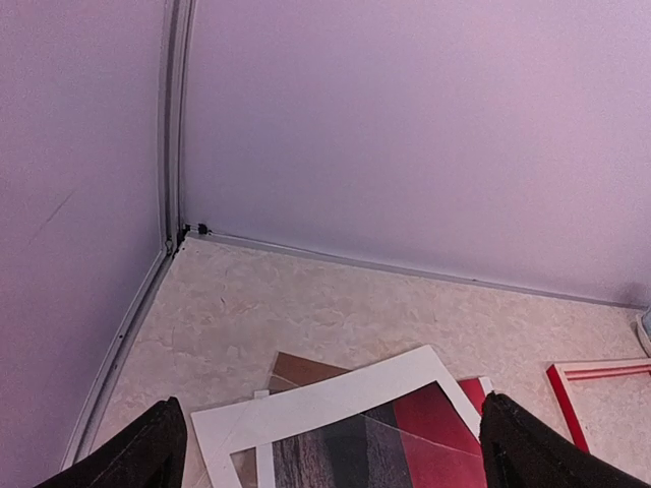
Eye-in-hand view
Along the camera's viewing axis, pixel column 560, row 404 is 40 centimetres out.
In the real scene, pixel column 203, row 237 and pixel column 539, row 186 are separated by 54 centimetres, point to point.
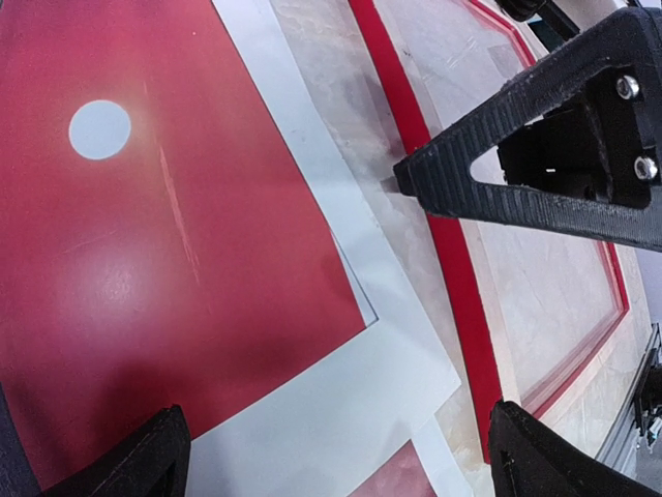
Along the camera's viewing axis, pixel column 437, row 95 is 24 centimetres out.
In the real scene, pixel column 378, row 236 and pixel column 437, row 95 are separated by 14 centimetres, point to point.
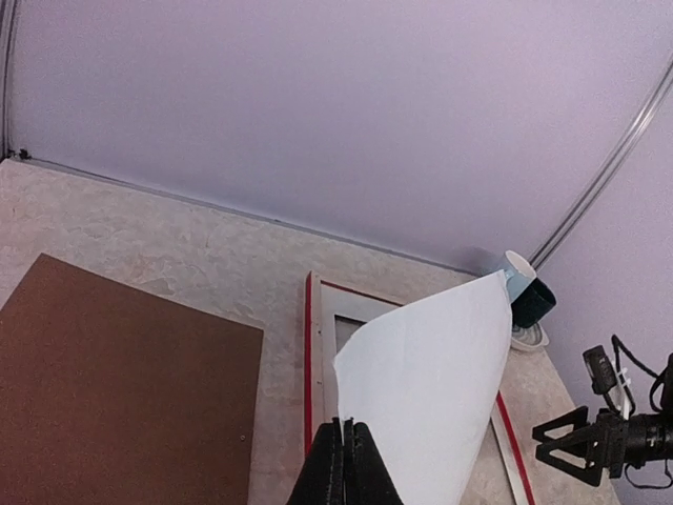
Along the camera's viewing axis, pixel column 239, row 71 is 48 centimetres out.
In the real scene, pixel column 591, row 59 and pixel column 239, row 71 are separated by 65 centimetres, point to point.
